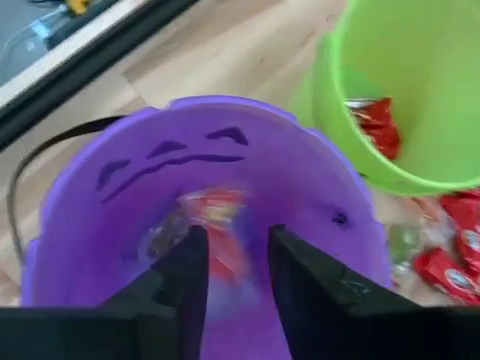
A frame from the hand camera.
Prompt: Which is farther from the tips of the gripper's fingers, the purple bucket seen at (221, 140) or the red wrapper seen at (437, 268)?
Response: The red wrapper

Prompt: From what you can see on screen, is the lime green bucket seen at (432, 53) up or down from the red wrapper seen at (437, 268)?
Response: Up

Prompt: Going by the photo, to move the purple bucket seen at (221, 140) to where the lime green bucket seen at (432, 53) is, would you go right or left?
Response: Right

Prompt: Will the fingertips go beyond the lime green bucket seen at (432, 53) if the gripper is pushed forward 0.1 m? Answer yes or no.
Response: No

